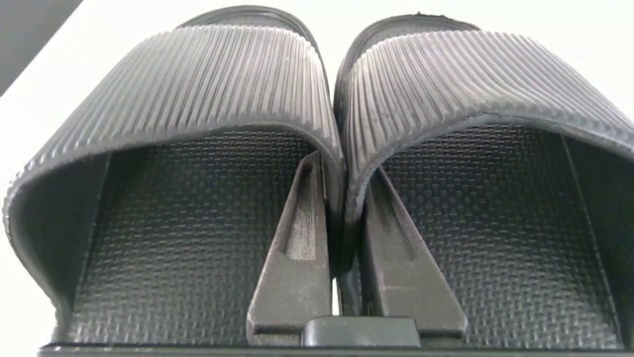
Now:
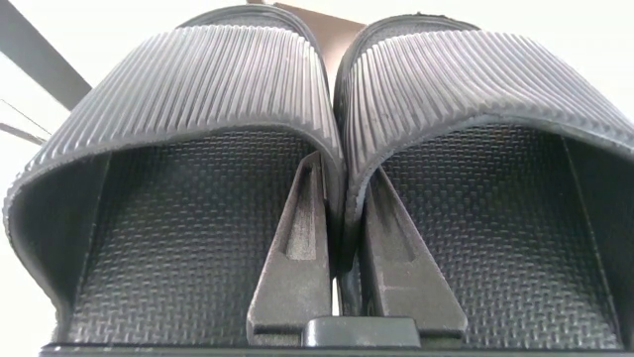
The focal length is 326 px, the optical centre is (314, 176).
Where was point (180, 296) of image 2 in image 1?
moved
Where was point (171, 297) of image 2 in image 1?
moved
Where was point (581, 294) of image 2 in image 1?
moved
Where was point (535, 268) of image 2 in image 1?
moved
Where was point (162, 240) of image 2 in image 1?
moved
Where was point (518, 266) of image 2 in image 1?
moved
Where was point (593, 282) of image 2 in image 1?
moved
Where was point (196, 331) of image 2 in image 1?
moved
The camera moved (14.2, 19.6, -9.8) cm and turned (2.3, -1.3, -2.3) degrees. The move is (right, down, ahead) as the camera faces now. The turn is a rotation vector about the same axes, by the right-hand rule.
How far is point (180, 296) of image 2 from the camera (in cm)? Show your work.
Match in image 1: it moved, so can't triangulate
Estimated depth ~ 11.3 cm
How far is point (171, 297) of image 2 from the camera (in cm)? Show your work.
Match in image 1: it moved, so can't triangulate
Estimated depth ~ 11.3 cm
